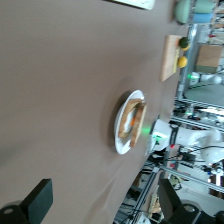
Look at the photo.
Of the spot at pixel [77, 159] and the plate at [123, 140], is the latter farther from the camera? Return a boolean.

True

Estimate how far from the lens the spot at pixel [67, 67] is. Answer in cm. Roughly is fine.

33 centimeters

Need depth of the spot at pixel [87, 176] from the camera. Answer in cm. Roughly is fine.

50 centimeters

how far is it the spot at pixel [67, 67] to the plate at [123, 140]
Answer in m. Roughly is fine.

0.37 meters

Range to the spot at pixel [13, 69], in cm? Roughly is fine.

24 centimeters

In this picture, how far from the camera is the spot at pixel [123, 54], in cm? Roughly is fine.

52 centimeters

